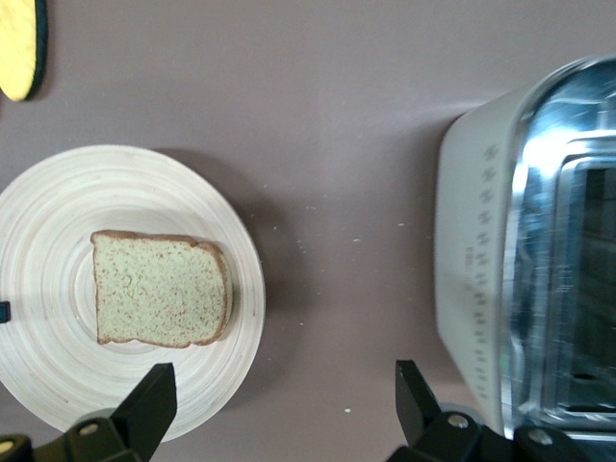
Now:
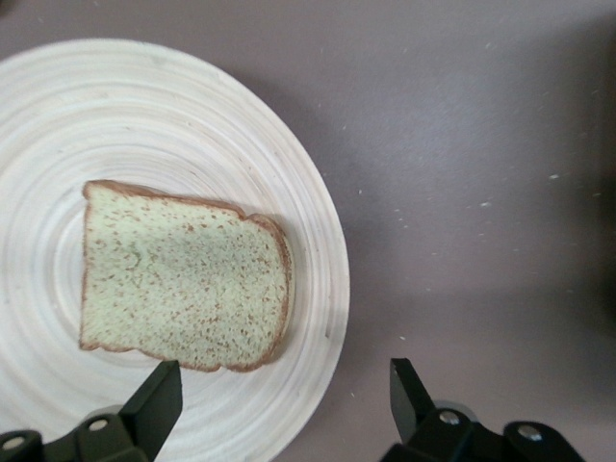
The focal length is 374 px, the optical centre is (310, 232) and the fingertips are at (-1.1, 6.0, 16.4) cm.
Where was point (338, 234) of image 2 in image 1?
[251, 250]
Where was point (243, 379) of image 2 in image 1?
[206, 350]
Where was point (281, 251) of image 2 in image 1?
[218, 264]
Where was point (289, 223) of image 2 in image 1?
[222, 247]
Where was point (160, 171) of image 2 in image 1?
[139, 221]
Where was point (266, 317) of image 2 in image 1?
[214, 307]
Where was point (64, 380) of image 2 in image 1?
[88, 367]
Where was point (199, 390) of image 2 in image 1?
[180, 363]
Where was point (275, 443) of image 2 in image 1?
[227, 389]
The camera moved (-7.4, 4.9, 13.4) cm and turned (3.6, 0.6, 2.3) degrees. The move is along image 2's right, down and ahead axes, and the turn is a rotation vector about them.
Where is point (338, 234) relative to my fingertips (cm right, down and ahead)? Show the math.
Same point in image 1: (251, 250)
Lens distortion: small
Without the rotation = (251, 250) rotated by (-3.6, -0.6, -2.3) degrees = (248, 276)
Shift in x = 248 − 338 = -90 px
Pixels from centre = 248 − 310 = -62 px
Depth = (focal length × move right − pixels from centre × move ahead) ÷ shift = (374 × (-7.4) − (-62) × 13.4) ÷ (-90) = (-2767.6 − (-830.8)) ÷ (-90) = -1936.8 ÷ (-90) = 21.5 cm
Right of the camera = (x − centre x) × depth ÷ focal length = (338 − 310) × 21.5 ÷ 374 = 1.6 cm
Down from the camera = (y − centre y) × depth ÷ focal length = (234 − 232) × 21.5 ÷ 374 = 0.1 cm
From the fingertips = (right, down, depth) − fingertips = (1.6, 0.1, 21.5) − (-1.1, 6.0, 16.4) = (2.7, -5.9, 5.1) cm
Between the fingers? no
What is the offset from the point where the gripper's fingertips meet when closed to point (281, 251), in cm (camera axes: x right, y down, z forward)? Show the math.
Same point in image 1: (218, 264)
Lens distortion: small
Without the rotation = (218, 264) rotated by (-3.6, -0.6, -2.3) degrees = (215, 292)
Shift in x = 215 − 281 = -66 px
Pixels from centre = 215 − 310 = -95 px
Depth = (focal length × move right − pixels from centre × move ahead) ÷ shift = (374 × (-7.4) − (-95) × 13.4) ÷ (-66) = (-2767.6 − (-1273)) ÷ (-66) = -1494.6 ÷ (-66) = 22.6 cm
Right of the camera = (x − centre x) × depth ÷ focal length = (281 − 310) × 22.6 ÷ 374 = -1.8 cm
Down from the camera = (y − centre y) × depth ÷ focal length = (251 − 232) × 22.6 ÷ 374 = 1.1 cm
From the fingertips = (right, down, depth) − fingertips = (-1.8, 1.1, 22.6) − (-1.1, 6.0, 16.4) = (-0.7, -4.9, 6.2) cm
Between the fingers? no
